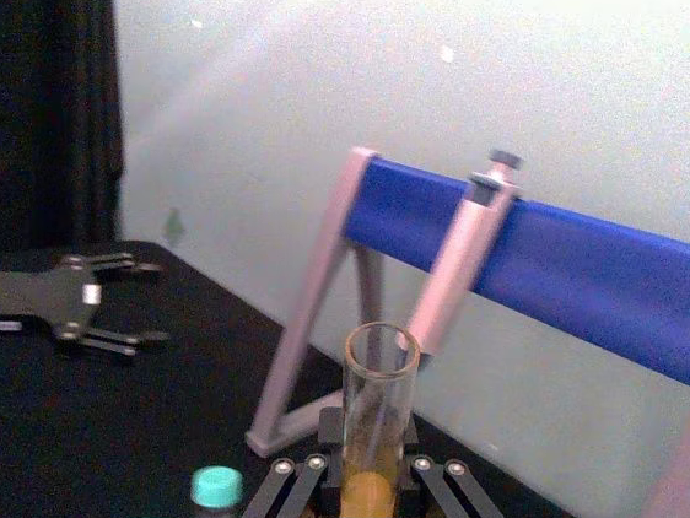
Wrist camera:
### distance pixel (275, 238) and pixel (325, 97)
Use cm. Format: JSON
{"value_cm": 20.1}

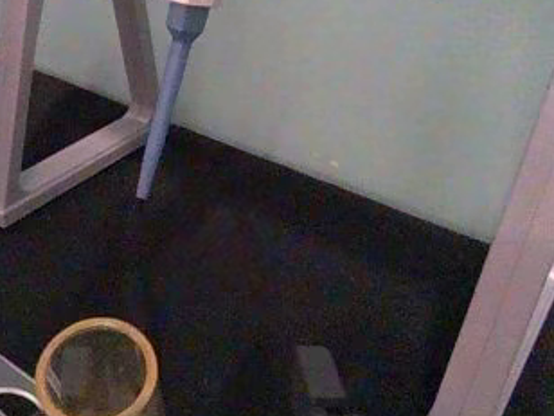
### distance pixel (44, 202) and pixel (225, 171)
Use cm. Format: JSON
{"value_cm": 12.8}

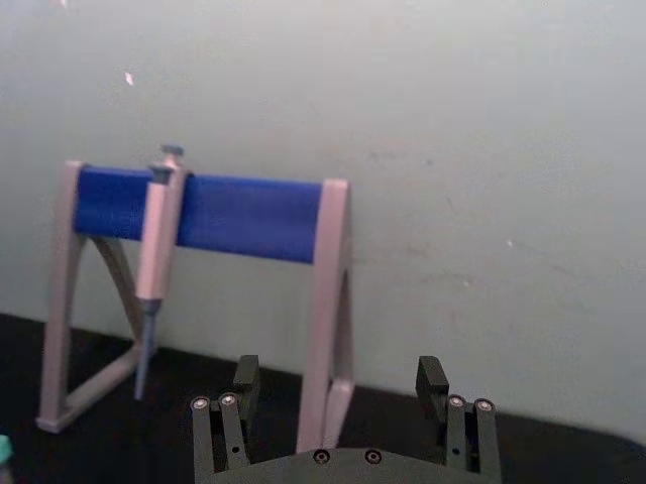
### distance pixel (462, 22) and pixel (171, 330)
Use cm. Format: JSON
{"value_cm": 51.5}

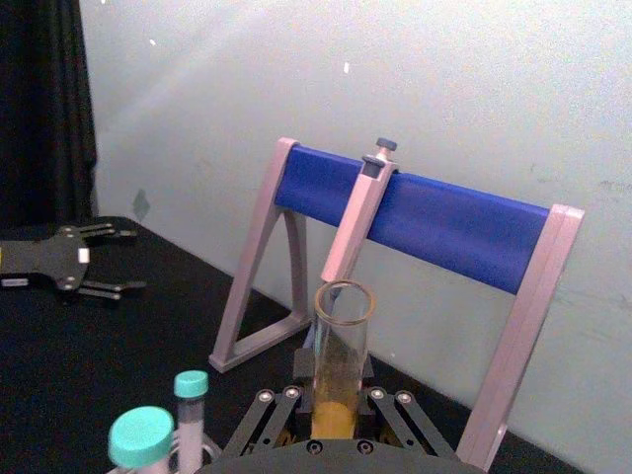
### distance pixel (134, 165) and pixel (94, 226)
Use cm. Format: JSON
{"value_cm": 44.4}

